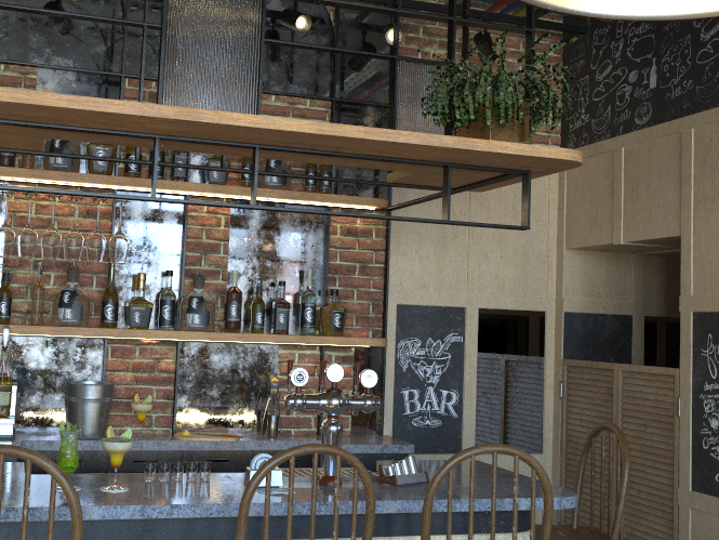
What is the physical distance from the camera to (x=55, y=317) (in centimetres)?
427

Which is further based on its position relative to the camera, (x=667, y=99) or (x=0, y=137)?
(x=667, y=99)

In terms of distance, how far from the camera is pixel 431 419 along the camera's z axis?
5.01m

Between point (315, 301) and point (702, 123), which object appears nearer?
point (702, 123)

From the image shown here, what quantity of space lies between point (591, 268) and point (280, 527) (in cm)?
281

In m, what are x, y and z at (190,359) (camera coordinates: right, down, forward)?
(-0.81, 0.43, 4.59)

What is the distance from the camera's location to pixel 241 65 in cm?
327

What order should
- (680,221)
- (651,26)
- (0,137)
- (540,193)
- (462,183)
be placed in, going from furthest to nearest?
1. (540,193)
2. (651,26)
3. (680,221)
4. (462,183)
5. (0,137)

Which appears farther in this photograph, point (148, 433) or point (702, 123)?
point (148, 433)

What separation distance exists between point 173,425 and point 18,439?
72 centimetres

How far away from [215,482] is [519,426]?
2.35 m

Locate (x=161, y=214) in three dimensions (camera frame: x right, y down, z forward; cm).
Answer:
(-96, -27, 457)

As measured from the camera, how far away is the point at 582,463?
3.93 meters

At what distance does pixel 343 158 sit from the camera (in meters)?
3.48

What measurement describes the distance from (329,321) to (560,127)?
5.85 feet

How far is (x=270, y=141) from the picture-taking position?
10.5ft

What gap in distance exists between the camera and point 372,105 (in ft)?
16.3

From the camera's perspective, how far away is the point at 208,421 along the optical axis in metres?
4.61

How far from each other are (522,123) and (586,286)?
2.13 meters

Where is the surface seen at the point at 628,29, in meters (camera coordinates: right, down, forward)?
(1.35, -1.21, 4.80)

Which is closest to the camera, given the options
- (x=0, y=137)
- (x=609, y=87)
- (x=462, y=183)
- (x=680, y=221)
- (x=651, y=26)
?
(x=0, y=137)

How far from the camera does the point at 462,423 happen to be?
5068 millimetres

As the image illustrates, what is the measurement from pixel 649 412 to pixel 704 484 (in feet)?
1.54
